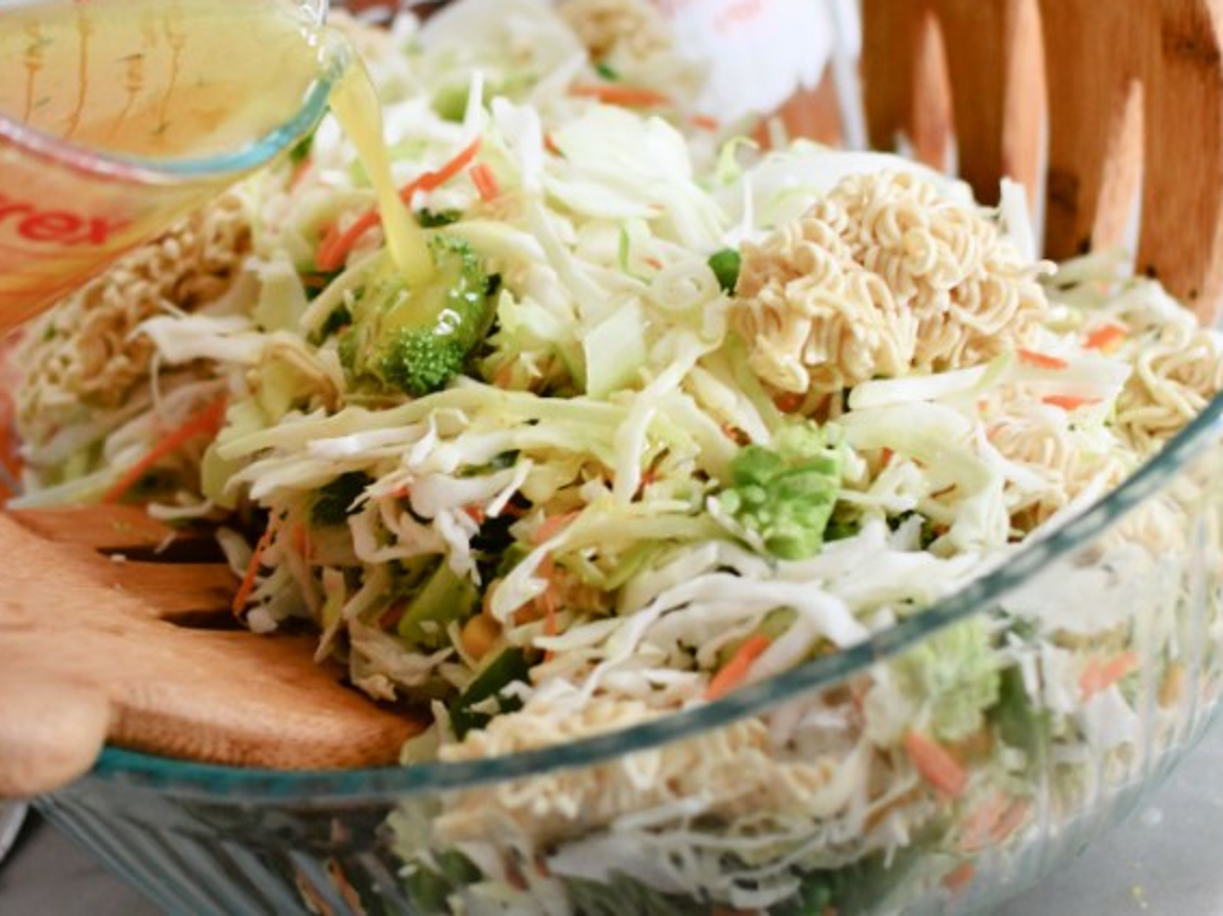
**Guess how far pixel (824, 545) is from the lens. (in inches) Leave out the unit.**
22.4

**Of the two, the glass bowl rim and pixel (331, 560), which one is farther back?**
pixel (331, 560)

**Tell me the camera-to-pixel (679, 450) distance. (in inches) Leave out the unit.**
23.2

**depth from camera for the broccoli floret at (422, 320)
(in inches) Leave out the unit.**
24.2

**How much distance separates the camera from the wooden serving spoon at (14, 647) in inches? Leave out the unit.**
21.3

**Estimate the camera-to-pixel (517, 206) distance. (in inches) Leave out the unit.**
25.5

